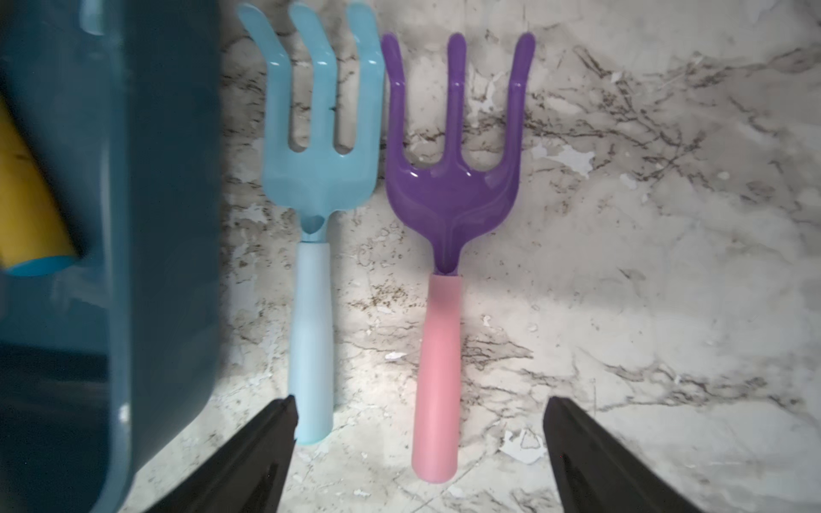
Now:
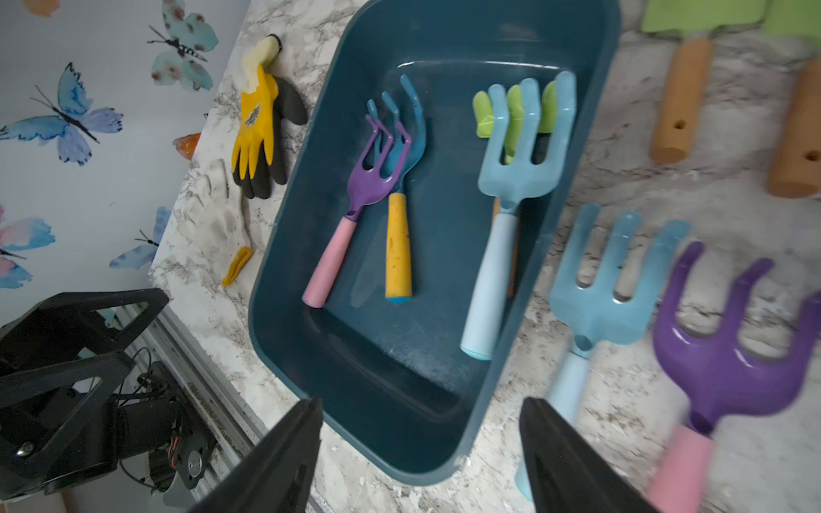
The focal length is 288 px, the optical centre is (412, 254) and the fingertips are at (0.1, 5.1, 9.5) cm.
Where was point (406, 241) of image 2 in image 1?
[20, 167]
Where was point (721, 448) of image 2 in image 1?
[472, 280]
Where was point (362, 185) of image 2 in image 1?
out of view
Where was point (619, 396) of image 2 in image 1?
[377, 272]
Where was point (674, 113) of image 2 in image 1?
out of view
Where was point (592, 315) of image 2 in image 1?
[321, 185]
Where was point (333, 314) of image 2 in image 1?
out of view
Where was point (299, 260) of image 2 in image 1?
out of view
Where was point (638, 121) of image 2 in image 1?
out of view
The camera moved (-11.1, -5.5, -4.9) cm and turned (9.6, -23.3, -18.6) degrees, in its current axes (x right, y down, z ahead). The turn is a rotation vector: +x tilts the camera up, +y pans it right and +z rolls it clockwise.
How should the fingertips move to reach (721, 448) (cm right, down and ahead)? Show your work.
Match in image 1: (472, 280)
Lens distortion: small
Corrected for the turn = (472, 280) rotated by (-9.6, 23.3, 18.6) degrees = (593, 384)
Shift in x = 593 - 721 = -128 px
Pixels from centre = 593 - 412 = 181 px
Depth = (focal length × move right - pixels from centre × move ahead) / shift = (288 × (-11.1) - 181 × (-4.9)) / (-128) = (-3196.8 - (-886.9)) / (-128) = -2309.9 / (-128) = 18.0 cm
Right of the camera ≈ 19.4 cm
Down from the camera ≈ 11.4 cm
Offset = (right, down, depth) - fingertips = (19.4, 11.4, 18.0) - (0.1, 5.1, 9.5) = (19.3, 6.3, 8.5) cm
If I closed now, would that point be between the fingertips? no
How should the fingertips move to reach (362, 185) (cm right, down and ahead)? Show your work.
Match in image 1: out of view, so can't triangulate
Depth by eye ≈ 31.7 cm
Right of the camera ≈ -5.5 cm
Down from the camera ≈ -7.1 cm
Offset = (right, down, depth) - fingertips = (-5.5, -7.1, 31.7) - (0.1, 5.1, 9.5) = (-5.6, -12.2, 22.2) cm
If I closed now, would that point be between the fingertips? no
